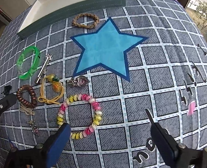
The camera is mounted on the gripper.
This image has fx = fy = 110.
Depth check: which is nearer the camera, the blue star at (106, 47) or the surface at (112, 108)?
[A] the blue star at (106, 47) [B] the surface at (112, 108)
B
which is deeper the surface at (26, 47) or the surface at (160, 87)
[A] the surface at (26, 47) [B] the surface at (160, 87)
A
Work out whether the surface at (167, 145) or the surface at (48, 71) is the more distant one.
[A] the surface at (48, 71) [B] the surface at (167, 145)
A
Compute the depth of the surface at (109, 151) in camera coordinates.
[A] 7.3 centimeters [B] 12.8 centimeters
B
